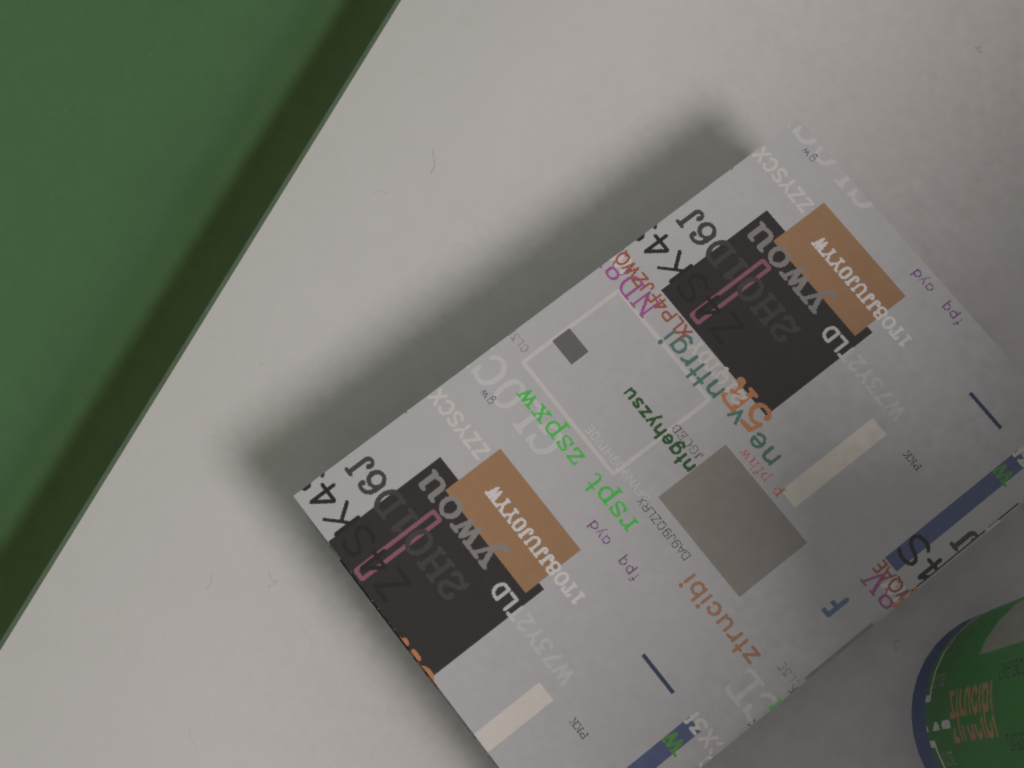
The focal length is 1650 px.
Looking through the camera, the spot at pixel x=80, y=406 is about 48.8 cm away.
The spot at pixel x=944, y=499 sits 43.1 cm from the camera.
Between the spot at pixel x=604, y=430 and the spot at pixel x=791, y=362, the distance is 5.3 cm.
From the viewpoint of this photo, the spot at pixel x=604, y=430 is 43.4 cm away.
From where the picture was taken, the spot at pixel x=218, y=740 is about 44.6 cm away.
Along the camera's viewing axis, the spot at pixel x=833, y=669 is 45.3 cm out.
